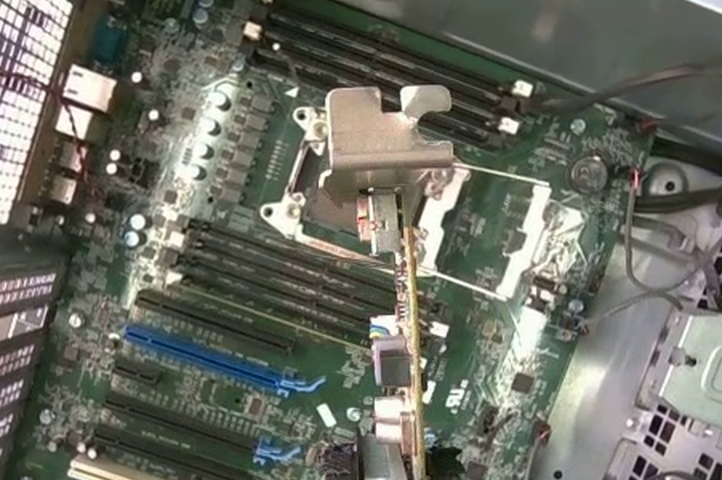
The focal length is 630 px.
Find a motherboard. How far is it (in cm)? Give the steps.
Location: (205, 380)
Edges: (48, 204), (563, 375)
Apparent size = √((563 − 48)² + (375 − 204)²) = 543 px
Physical size ≈ 29.9 cm
Distance = focal length × physical size / apparent size = 630 × 29.9 / 543 = 34.7 cm
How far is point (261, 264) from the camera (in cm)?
34.8
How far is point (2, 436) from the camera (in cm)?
33.8
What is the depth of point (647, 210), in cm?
36.6
